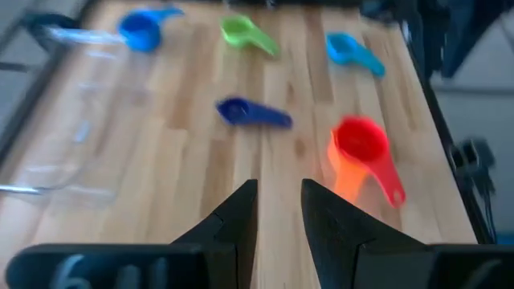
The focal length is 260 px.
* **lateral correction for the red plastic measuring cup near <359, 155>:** right
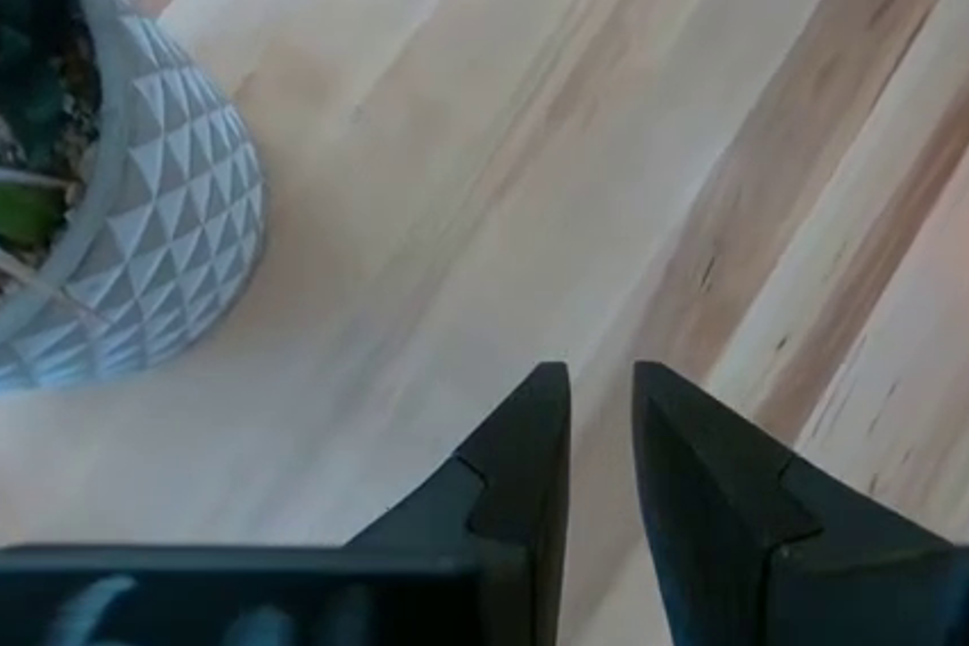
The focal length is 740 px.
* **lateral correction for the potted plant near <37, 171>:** left
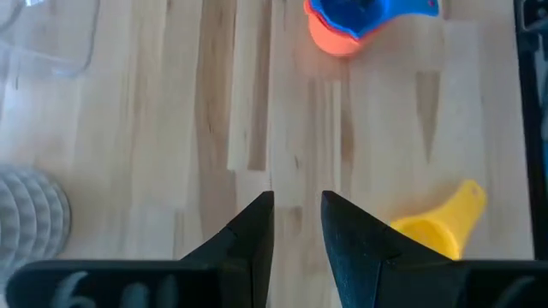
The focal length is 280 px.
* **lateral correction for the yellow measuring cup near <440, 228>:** right
